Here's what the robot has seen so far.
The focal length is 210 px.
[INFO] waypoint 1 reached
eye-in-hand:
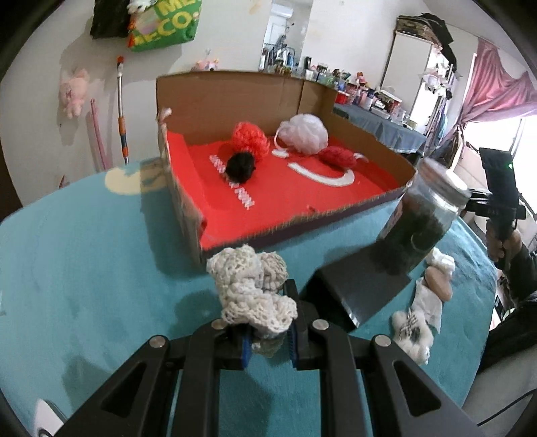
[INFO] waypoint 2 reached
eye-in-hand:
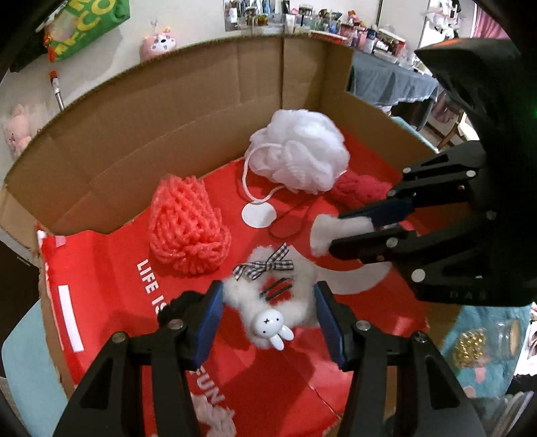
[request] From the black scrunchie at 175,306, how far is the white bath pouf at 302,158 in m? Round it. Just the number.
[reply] 0.15
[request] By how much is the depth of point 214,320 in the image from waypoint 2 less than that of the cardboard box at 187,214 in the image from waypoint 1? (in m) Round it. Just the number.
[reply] 0.04
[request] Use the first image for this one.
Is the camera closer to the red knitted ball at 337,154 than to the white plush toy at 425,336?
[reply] No
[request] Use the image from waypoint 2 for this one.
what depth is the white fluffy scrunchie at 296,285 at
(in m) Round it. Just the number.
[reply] 0.11
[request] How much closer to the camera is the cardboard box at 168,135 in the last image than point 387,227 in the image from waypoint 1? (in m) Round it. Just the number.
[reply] 0.03
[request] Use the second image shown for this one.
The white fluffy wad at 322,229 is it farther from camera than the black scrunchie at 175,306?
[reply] Yes
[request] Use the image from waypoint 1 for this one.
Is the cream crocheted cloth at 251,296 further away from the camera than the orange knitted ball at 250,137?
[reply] No
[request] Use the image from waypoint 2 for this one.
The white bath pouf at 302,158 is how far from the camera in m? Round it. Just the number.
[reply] 0.16
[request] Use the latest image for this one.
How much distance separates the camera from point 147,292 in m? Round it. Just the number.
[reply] 0.15
